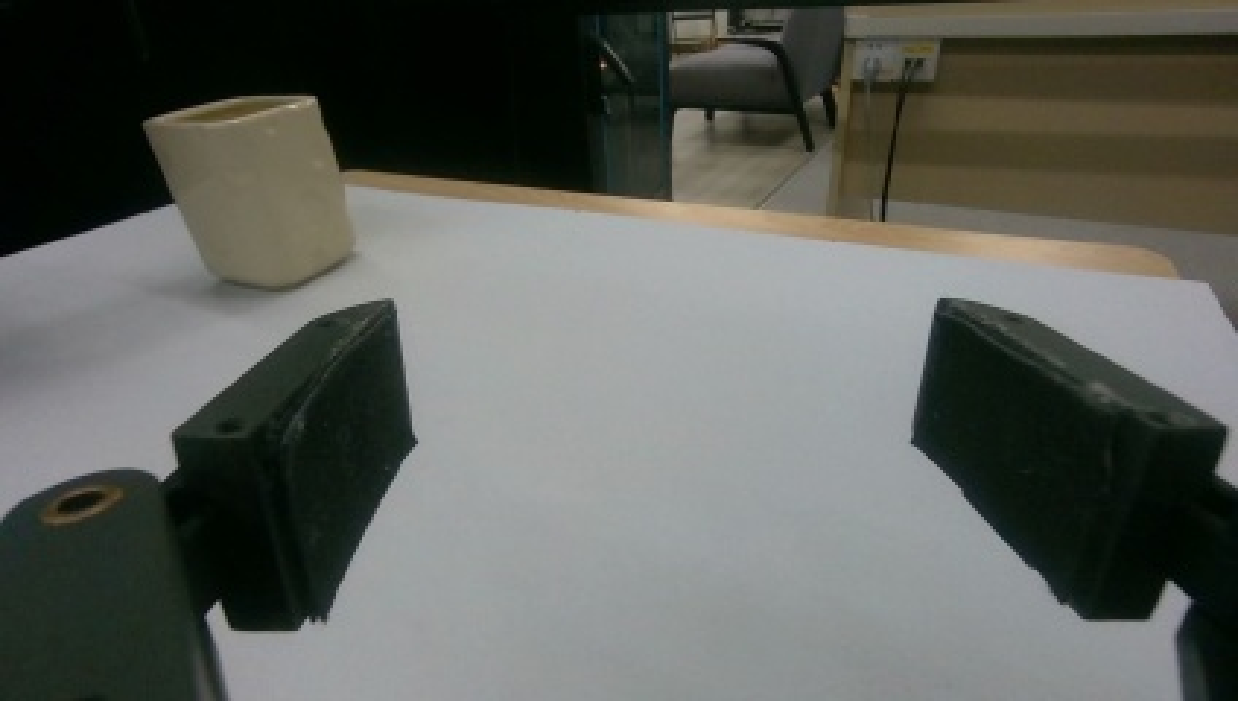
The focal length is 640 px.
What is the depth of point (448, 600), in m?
0.202
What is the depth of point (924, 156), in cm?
144.3
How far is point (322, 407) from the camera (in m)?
0.077
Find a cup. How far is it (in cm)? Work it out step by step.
Pixel: (255, 182)
Endpoints: (181, 215), (336, 163)
Size in pixels = sqrt((336 - 181)^2 + (215 - 163)^2) = 163 px
True size ≈ 10.1 cm
Distance from the camera = focal length * true size / size in pixels = 640 * 10.1 / 163 = 39.7 cm
